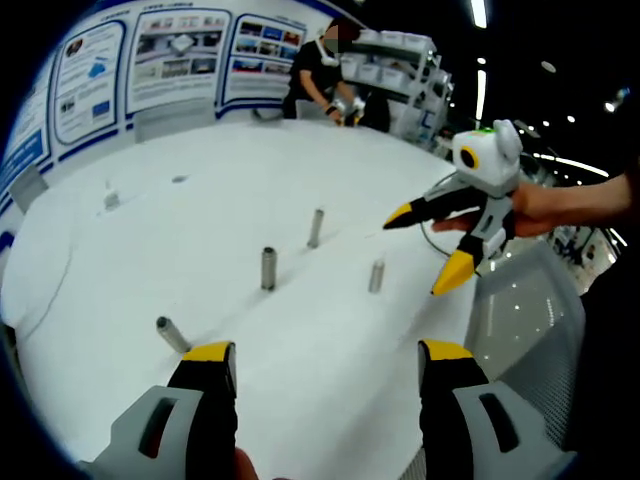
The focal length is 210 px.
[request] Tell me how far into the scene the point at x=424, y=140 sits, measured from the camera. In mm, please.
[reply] 2896 mm
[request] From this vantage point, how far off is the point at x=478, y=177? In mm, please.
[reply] 176 mm
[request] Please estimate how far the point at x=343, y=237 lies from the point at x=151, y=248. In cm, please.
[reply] 29.6 cm
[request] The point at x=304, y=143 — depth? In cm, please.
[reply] 73.9 cm
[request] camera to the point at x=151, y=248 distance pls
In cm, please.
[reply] 22.9 cm
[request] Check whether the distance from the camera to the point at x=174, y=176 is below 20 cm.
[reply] no
